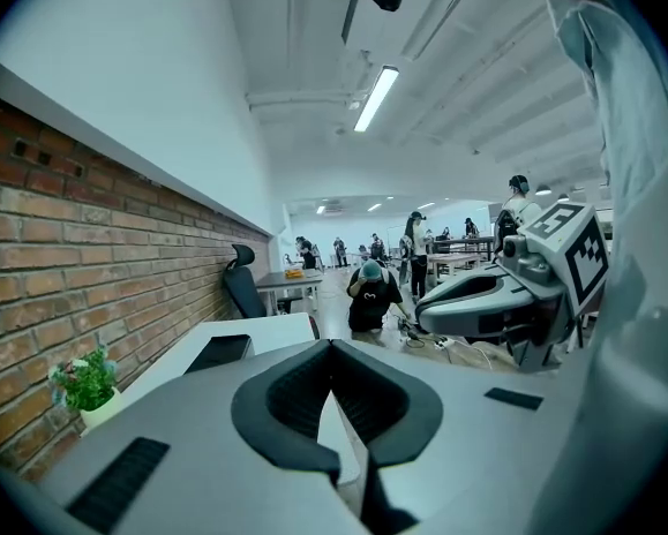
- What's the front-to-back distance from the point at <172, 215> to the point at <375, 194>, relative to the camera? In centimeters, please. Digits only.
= 278
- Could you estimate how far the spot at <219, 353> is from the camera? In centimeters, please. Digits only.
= 43
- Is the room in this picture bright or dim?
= The room is brightly lit, with a cool, slightly bluish-green tint to the picture.
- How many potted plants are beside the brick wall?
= One potted plant.
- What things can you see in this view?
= I can see a black and grey gripper, a potted plant, a brick wall, an office chair, tables, several people, ceiling lights and a device with black-and-white square markers.
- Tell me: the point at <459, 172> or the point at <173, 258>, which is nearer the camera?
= point at <173, 258>
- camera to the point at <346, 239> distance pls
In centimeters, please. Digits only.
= 510
